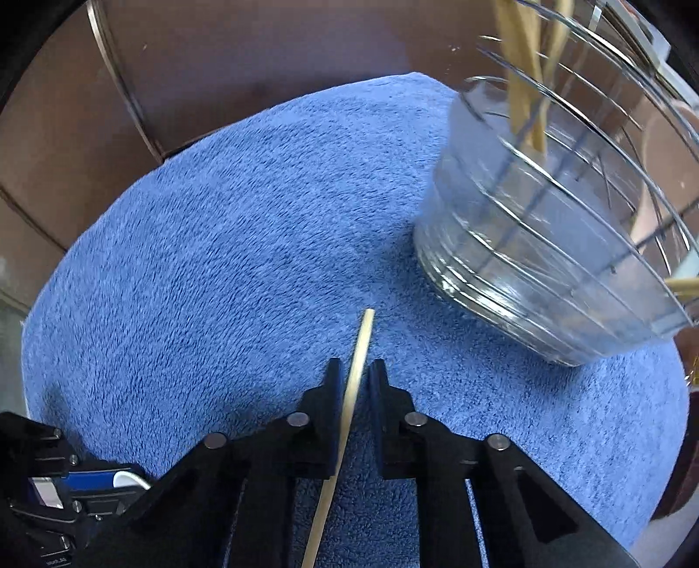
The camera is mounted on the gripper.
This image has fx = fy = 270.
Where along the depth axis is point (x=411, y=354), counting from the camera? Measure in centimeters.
approx. 12 cm
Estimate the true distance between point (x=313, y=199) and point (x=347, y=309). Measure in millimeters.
approx. 69 mm
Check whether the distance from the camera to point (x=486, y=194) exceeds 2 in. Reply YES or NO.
YES
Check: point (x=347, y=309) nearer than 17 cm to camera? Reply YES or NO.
YES
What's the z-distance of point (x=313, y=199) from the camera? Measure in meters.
approx. 0.15 m
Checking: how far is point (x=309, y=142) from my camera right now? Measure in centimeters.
approx. 17 cm
